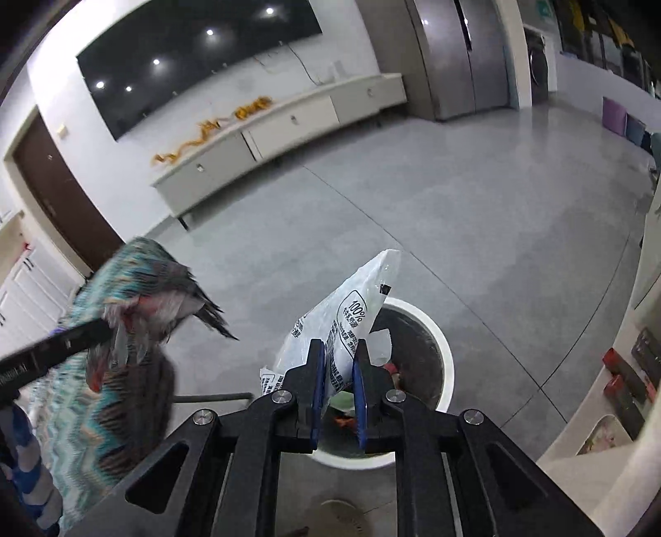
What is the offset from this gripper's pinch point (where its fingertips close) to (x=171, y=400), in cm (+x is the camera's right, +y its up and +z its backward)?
(-17.9, -9.3, -8.3)

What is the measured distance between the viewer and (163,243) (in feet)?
4.779

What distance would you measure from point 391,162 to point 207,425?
1333 millimetres

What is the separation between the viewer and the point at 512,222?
70.7cm

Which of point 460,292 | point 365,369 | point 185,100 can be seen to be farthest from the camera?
point 185,100

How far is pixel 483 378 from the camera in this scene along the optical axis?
0.468 meters

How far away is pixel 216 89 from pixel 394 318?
5.778 feet

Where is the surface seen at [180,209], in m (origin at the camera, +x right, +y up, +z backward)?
(-0.980, 0.459, -1.343)

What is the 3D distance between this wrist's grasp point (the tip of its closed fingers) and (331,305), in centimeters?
2.5

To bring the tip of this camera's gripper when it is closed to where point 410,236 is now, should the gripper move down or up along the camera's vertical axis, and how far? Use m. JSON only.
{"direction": "up", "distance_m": 0.186}

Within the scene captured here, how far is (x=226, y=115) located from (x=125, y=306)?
1.653 meters

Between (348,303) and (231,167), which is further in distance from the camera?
(231,167)

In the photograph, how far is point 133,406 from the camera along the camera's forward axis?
15.4 centimetres

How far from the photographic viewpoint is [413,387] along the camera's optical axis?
37.4 cm

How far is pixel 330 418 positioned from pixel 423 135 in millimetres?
1568

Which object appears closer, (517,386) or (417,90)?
(517,386)

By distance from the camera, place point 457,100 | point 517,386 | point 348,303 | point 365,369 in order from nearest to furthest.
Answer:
point 365,369 < point 348,303 < point 517,386 < point 457,100

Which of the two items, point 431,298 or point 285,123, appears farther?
point 285,123

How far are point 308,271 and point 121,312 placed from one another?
0.649m

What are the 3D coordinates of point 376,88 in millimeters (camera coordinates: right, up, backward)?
(275, 1320, -1351)

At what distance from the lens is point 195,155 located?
119.6 centimetres

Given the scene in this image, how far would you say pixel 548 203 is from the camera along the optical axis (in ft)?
2.312

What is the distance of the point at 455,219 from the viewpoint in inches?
31.28

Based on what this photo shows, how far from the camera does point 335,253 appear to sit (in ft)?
2.819

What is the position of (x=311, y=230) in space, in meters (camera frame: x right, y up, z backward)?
(-0.096, 0.201, -0.984)

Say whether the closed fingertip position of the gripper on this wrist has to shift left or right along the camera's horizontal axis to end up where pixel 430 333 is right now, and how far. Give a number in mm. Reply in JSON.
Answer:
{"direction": "right", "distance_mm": 123}

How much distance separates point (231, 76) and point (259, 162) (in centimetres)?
69.0
